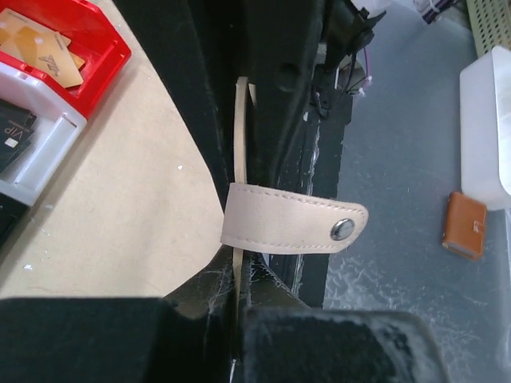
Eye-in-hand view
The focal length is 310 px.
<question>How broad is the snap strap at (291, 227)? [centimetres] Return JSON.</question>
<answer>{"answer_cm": 2.0}</answer>
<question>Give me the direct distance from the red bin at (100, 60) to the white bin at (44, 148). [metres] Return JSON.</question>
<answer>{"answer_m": 0.135}</answer>
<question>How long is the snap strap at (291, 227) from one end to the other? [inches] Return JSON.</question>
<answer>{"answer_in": 1.9}</answer>
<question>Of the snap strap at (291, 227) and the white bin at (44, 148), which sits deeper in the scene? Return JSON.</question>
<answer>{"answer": "white bin"}</answer>
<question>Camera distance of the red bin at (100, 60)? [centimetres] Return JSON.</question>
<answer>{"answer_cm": 39.4}</answer>
